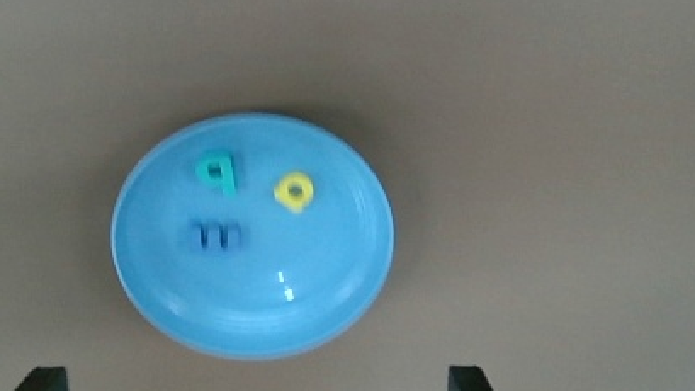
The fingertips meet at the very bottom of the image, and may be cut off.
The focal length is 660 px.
Input: So if I just push forward from here, do I pass within 20 millimetres of the blue plate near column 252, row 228?
Output: Nope
Input: How far off is the blue plate from whoever took this picture? No need to be exact. Don't use digits.
Output: Four hundred eighty-two millimetres
